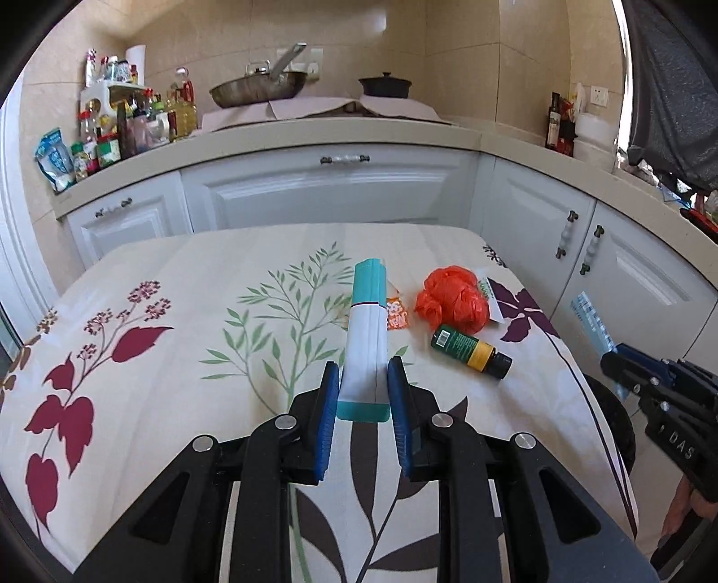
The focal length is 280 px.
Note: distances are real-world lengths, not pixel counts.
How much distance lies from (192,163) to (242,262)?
355mm

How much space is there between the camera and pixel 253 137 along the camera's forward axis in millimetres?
487

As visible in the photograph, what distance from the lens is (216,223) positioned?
0.591 m

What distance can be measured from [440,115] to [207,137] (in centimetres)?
95.0

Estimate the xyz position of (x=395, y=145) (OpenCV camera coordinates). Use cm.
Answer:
(8.2, -39.3, 61.1)

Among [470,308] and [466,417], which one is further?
[470,308]

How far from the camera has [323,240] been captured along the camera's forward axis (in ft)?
1.323

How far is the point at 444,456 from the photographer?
0.218ft

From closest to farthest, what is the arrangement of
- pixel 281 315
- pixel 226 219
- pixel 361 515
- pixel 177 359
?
pixel 361 515, pixel 177 359, pixel 281 315, pixel 226 219

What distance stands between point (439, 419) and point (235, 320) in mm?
236

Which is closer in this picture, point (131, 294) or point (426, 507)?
point (426, 507)

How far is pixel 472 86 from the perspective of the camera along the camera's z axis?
28.37 inches

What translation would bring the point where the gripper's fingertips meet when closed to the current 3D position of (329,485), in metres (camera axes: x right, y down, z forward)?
(-0.020, 0.079, 0.010)

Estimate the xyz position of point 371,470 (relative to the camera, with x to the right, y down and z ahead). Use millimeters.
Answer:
(5, 107, 150)

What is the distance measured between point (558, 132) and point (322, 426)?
3.657ft

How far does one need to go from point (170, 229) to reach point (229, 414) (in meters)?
0.582

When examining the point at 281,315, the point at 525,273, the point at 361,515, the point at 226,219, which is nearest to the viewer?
the point at 361,515

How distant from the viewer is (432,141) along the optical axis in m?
0.619

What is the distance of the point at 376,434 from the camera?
17.1cm

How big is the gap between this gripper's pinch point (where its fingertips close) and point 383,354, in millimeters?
14

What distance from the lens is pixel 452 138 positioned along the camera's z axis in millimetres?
625

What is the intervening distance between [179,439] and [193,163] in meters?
0.574

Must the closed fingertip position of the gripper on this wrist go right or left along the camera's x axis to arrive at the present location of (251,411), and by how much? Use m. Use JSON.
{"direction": "left", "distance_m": 0.082}

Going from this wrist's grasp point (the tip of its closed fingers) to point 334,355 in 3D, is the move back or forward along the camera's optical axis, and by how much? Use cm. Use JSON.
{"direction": "forward", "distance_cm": 9.6}

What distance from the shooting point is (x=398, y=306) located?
27.3cm

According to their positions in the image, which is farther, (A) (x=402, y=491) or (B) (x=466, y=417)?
(B) (x=466, y=417)

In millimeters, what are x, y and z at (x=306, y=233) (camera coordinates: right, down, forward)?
(-90, -107, 421)
